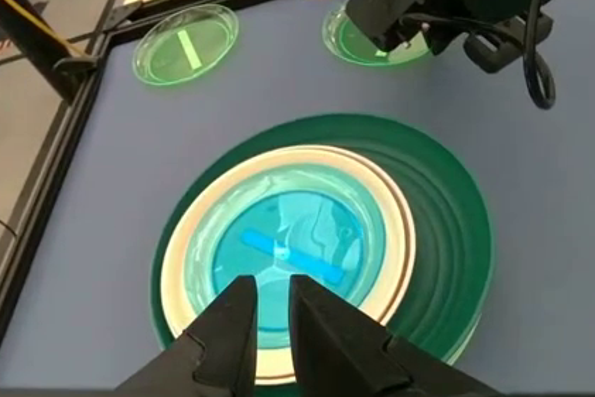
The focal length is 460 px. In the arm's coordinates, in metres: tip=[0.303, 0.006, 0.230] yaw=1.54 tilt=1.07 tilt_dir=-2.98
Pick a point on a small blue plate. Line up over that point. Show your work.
Small blue plate: pixel (289, 246)
Spot straight below the gripper: below the image
Offset right in the image ~ -0.030 m
Offset up in the image ~ 0.157 m
Image right, in the arm's axes = (cos(yaw), sin(yaw)) = (cos(1.54), sin(1.54)) = (0.031, 1.000)
Image up, in the arm's axes = (-sin(yaw), cos(yaw)) = (-1.000, 0.031)
Move = offset right * image right + offset up * image up = -0.030 * (0.031, 1.000) + 0.157 * (-1.000, 0.031) = (-0.158, -0.025) m
New position = tip + move = (0.303, 0.006) + (-0.158, -0.025) = (0.145, -0.019) m
Distance to move = sqrt((-0.158)**2 + (-0.025)**2) = 0.160 m
Lined up already (within 0.02 m)? 0.160 >= 0.02, so no
